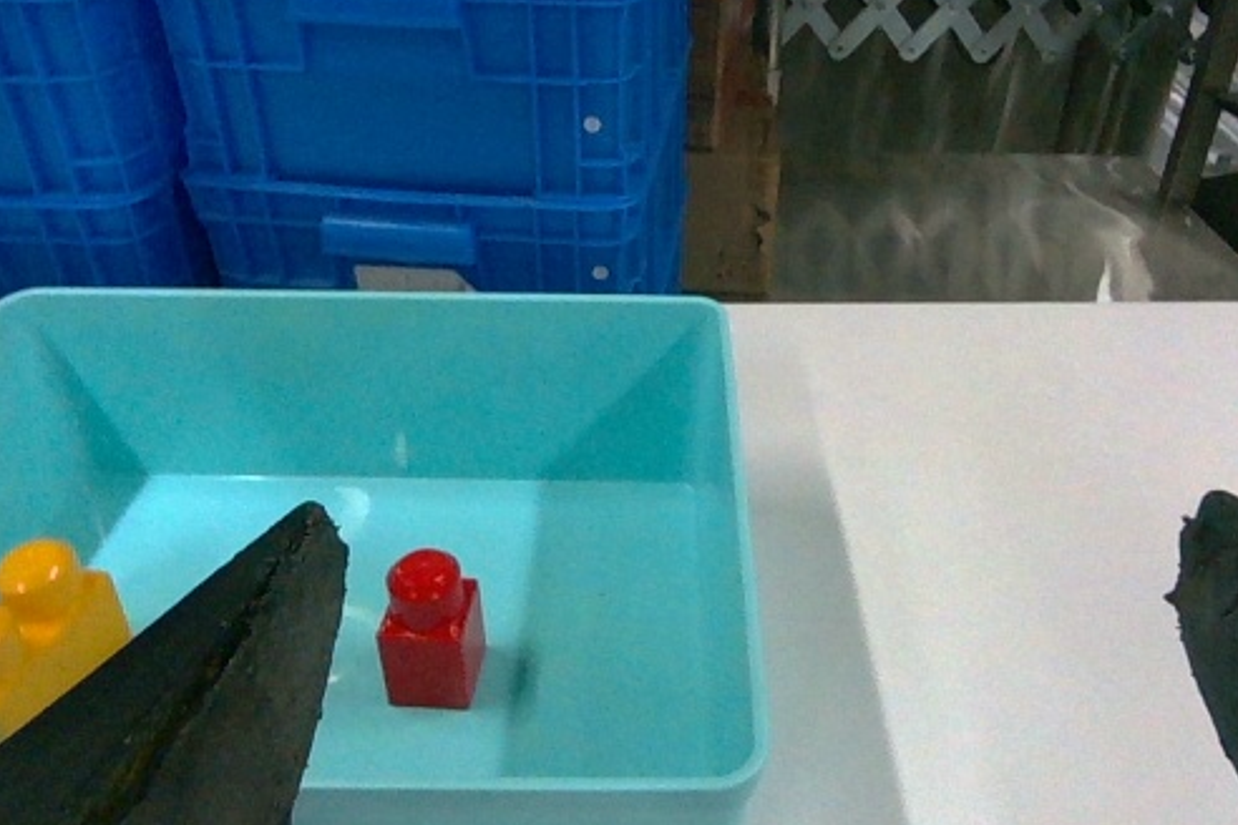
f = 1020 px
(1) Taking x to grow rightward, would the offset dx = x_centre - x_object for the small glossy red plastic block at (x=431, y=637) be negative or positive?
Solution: positive
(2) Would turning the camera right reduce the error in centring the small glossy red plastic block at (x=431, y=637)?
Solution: no
